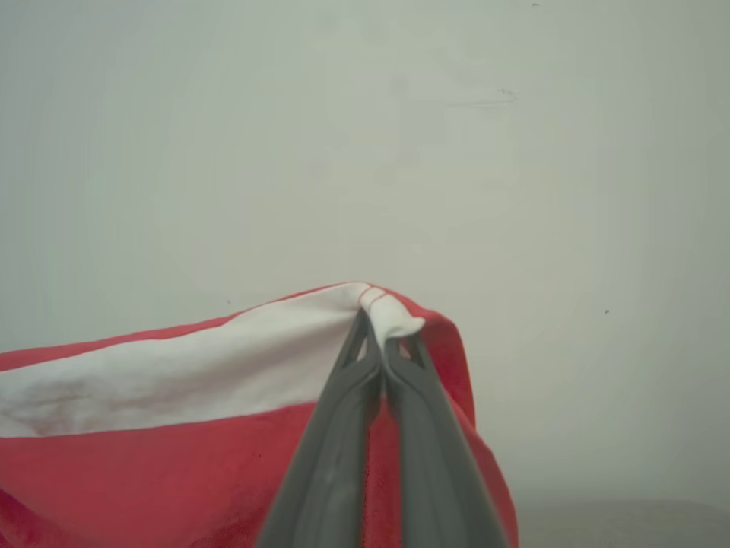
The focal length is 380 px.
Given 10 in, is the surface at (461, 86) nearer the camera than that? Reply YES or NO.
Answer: NO
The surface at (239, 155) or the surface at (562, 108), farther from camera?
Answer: surface at (239, 155)
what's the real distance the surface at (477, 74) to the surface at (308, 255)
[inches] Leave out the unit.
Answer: 12.4
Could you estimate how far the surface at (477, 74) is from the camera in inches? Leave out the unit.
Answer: 18.1
